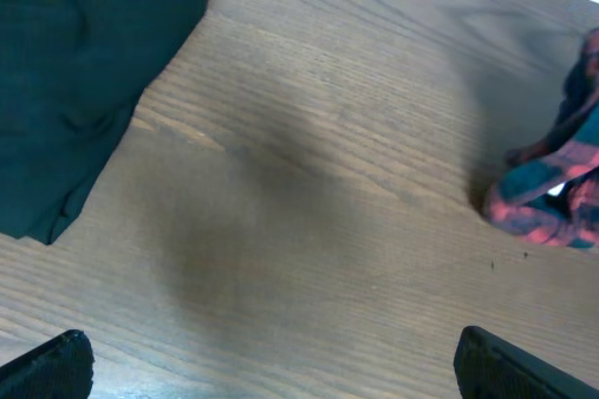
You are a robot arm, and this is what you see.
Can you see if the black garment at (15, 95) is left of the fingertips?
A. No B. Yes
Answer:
B.
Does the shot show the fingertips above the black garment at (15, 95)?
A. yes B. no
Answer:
B.
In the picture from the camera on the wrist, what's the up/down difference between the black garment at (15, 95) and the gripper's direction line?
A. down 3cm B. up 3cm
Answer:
B.
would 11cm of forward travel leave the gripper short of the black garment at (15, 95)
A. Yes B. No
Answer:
A.
